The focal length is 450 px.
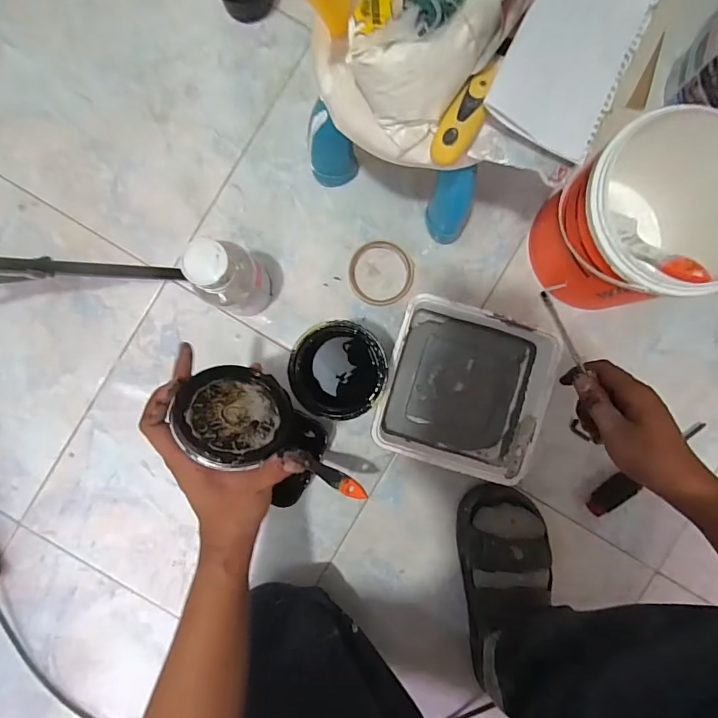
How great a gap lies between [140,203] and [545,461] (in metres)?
0.659

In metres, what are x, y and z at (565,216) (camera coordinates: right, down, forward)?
(0.232, -0.160, 0.505)

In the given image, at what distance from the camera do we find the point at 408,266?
60.8 centimetres

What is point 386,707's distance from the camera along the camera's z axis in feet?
1.629

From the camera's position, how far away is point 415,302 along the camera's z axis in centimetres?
55.0

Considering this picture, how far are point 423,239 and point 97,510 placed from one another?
0.584 meters

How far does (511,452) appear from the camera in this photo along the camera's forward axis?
0.576 meters

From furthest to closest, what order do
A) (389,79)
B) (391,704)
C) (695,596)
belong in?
1. (695,596)
2. (391,704)
3. (389,79)

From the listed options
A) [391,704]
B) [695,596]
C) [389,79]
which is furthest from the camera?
[695,596]

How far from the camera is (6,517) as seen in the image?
612 mm

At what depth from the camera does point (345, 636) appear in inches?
20.32

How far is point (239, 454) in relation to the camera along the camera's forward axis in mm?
367

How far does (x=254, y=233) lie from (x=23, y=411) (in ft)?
1.308

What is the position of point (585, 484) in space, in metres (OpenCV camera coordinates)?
(0.314, 0.174, 0.619)

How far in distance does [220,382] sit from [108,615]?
0.449m

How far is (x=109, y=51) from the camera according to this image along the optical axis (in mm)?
605

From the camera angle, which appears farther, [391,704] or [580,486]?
[580,486]

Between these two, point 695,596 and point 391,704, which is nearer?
point 391,704

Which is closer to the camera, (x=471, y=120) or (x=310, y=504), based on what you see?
(x=471, y=120)

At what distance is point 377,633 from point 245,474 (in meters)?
0.391

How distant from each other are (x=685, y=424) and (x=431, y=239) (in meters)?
0.432

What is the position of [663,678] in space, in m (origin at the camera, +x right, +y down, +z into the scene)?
(0.216, 0.227, 0.318)

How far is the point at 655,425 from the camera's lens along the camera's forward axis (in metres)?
0.411
